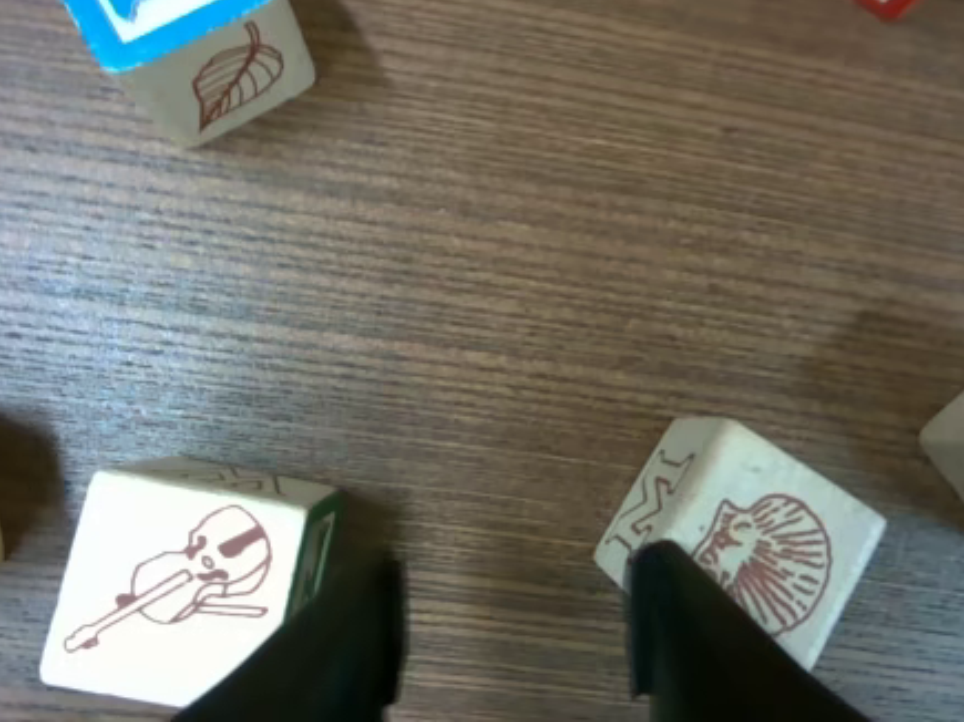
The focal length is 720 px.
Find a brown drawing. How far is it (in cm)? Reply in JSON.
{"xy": [763, 552], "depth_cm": 10.5}
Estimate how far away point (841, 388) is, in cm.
14.3
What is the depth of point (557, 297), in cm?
14.0
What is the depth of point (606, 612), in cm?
13.4
